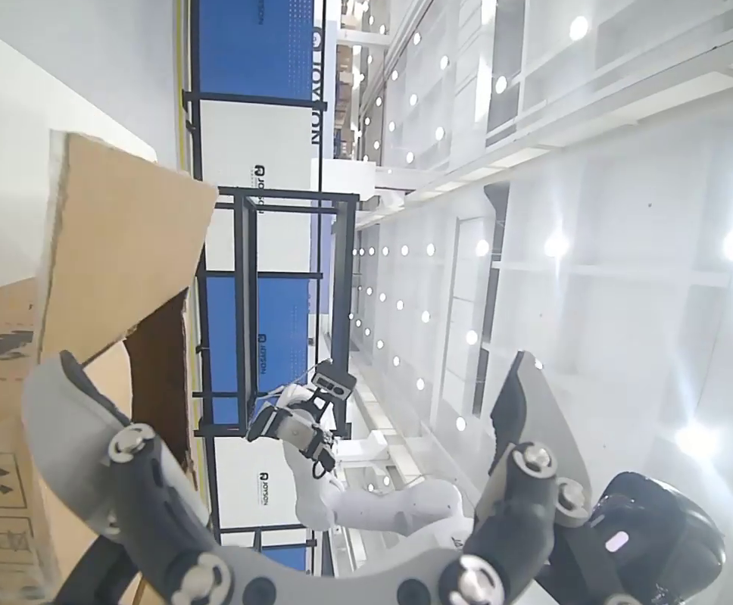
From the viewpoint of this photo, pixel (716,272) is 3.46 m away.
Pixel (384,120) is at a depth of 7.80 m.
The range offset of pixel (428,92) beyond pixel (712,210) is 3.37 m.
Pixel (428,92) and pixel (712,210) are 4.95 m apart.
